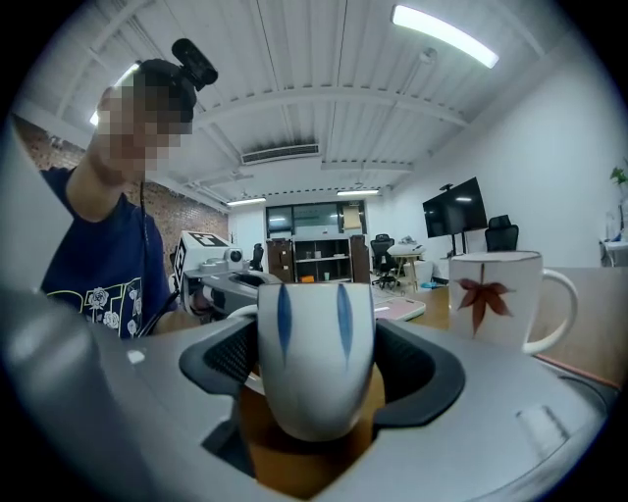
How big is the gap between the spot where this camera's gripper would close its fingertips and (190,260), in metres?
0.17

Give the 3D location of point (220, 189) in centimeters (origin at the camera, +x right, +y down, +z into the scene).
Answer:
(-287.9, -168.6, 377.4)

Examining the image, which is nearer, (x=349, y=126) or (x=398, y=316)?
(x=398, y=316)

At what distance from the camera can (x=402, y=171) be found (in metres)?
3.24

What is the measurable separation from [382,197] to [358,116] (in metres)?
3.13

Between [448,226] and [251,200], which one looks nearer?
[448,226]

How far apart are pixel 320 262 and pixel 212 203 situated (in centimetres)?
412.3

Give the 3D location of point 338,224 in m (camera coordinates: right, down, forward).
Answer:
(0.727, -0.774, 5.050)

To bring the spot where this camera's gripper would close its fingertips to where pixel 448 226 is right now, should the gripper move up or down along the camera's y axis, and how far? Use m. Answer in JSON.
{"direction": "up", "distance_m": 0.383}

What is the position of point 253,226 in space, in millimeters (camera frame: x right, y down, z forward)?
(-2209, -674, 4879)

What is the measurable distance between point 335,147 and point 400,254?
2.52 metres

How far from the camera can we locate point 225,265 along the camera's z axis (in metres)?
0.18

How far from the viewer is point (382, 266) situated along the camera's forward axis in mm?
3107

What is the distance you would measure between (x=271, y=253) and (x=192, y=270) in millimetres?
1667

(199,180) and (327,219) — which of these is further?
(327,219)

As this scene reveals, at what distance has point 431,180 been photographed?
103.22 inches

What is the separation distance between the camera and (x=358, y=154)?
301.3 cm

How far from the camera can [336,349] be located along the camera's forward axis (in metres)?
0.07

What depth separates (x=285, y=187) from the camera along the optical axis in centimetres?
438.8

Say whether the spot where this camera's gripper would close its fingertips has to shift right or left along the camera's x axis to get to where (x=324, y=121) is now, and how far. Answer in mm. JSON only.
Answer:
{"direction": "right", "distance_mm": 127}

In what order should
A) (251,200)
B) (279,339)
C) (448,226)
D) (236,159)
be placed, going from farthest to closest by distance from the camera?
(251,200) > (236,159) > (448,226) > (279,339)

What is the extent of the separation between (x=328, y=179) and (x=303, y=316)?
4.54 meters

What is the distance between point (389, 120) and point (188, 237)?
121.34 inches

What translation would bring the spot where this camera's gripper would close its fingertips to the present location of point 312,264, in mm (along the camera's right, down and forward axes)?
(-62, 219, 2104)

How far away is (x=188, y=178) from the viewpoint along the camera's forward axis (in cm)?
285.0

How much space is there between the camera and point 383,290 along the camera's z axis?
263.4 centimetres

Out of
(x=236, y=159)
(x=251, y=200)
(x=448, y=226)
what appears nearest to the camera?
(x=448, y=226)
